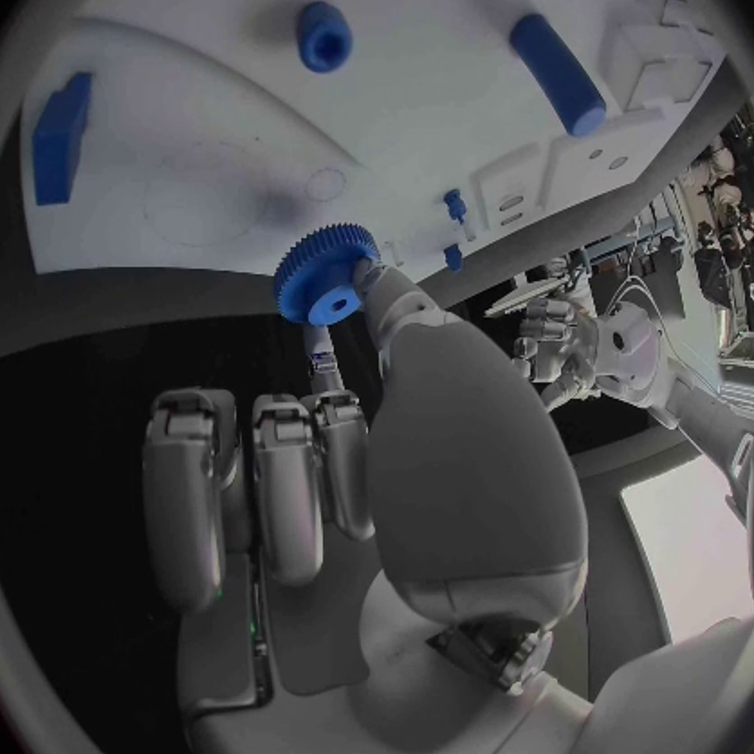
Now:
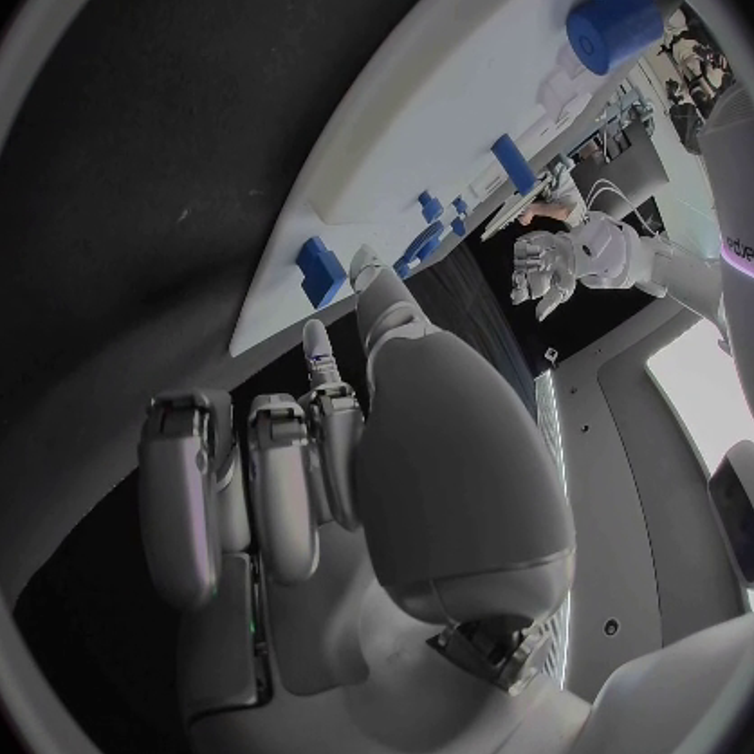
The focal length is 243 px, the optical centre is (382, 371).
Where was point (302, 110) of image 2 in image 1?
out of view
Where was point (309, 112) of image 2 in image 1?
out of view
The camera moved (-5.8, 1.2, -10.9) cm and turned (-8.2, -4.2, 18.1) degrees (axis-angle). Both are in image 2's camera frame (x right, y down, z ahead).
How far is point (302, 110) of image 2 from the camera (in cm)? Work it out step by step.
In image 1: out of view, so can't triangulate
Depth ≈ 6.1 cm
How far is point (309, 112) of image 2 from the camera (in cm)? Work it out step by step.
In image 1: out of view, so can't triangulate
Depth ≈ 6.3 cm
